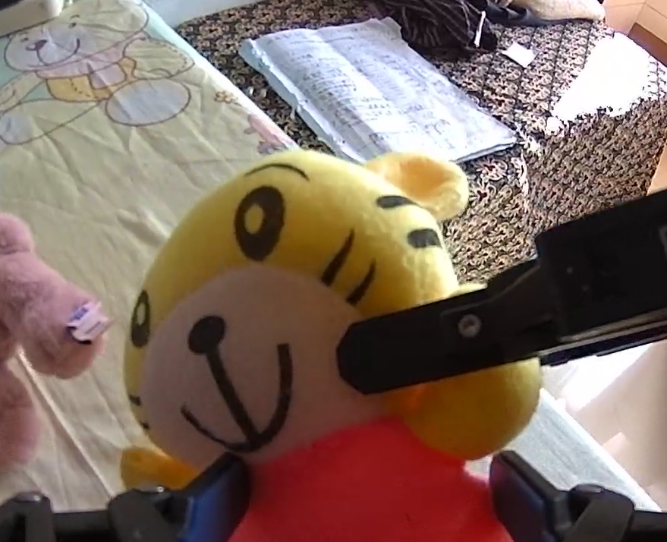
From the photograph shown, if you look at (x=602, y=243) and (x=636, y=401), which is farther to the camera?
(x=636, y=401)

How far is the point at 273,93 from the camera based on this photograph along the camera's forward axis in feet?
2.079

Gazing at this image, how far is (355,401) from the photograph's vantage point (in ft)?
0.453

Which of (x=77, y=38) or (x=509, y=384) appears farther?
(x=77, y=38)

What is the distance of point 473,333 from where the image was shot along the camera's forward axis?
11.3cm

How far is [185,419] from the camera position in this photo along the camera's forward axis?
0.148m

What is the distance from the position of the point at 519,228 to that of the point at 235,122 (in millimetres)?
452

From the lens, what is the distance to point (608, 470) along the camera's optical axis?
267 mm

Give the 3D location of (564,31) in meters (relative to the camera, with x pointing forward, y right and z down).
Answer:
(0.886, 0.400, -0.437)

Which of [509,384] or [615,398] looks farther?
[615,398]

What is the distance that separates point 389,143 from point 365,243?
452 millimetres

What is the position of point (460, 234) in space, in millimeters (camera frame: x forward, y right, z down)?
(600, 137, -40)

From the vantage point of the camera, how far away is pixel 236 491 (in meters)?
0.129

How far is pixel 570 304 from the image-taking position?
8.2 centimetres

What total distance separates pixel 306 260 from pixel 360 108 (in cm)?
49.8

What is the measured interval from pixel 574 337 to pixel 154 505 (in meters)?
0.082

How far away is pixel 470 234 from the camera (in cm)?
61.7

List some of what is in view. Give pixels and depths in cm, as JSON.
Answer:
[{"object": "cartoon bedsheet", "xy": [117, 161], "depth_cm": 36.7}, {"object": "tiger plush", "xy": [283, 305], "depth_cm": 14.4}]
